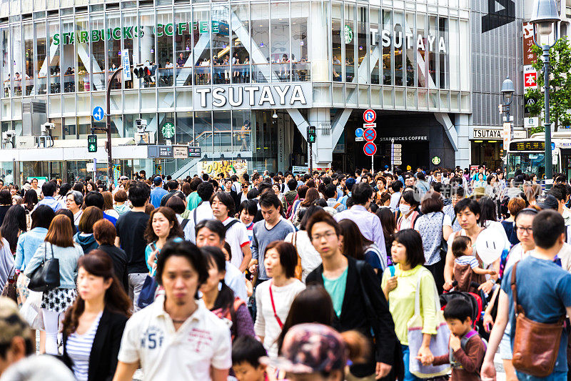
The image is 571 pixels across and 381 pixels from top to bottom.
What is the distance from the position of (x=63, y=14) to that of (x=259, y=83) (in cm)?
1263

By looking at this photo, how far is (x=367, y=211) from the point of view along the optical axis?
8883 millimetres

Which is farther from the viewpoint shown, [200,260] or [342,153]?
[342,153]

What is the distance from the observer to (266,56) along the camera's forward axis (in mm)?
40188

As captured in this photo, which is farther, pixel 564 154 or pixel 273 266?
pixel 564 154

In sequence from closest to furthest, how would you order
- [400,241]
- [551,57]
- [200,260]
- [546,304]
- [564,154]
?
1. [200,260]
2. [546,304]
3. [400,241]
4. [564,154]
5. [551,57]

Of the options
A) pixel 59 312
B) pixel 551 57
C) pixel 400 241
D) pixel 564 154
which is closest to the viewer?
pixel 400 241

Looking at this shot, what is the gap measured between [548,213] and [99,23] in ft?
133

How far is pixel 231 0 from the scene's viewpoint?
134 feet

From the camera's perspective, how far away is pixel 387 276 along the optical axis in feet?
20.6

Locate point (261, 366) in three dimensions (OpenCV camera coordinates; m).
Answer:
(-0.15, 1.07, 4.68)

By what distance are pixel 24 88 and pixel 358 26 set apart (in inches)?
787

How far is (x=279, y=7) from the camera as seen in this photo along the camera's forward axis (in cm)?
4044

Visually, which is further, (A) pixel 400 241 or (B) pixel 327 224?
(A) pixel 400 241

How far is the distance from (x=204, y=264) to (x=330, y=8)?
122 feet

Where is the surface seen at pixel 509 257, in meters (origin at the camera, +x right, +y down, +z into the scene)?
(1.91, 0.57, 6.53)

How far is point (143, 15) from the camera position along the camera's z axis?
41844 millimetres

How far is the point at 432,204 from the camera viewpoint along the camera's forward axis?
9.83 meters

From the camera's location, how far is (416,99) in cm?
4353

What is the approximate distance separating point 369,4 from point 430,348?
123 ft

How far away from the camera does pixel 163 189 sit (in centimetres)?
1611

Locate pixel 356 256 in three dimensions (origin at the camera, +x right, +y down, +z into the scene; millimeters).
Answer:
(547, 506, 5898)

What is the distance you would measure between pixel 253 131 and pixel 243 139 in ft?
2.23
